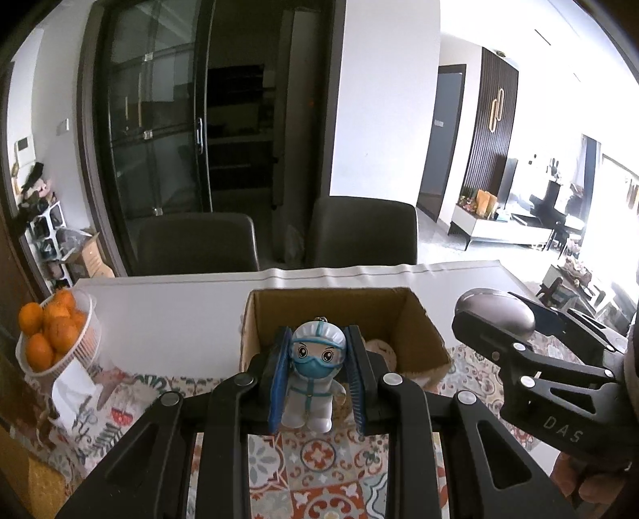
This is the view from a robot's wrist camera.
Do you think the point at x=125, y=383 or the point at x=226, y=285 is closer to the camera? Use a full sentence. From the camera's viewpoint, the closer of the point at x=125, y=383 and the point at x=226, y=285 is the point at x=125, y=383.
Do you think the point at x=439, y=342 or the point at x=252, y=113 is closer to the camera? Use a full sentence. From the camera's viewpoint, the closer of the point at x=439, y=342 and the point at x=252, y=113 is the point at x=439, y=342.
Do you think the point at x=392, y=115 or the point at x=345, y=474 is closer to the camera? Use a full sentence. From the camera's viewpoint, the closer of the point at x=392, y=115 and the point at x=345, y=474 is the point at x=345, y=474.
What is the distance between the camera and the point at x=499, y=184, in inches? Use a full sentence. The point at x=499, y=184 appears at a camera distance of 94.1 in.
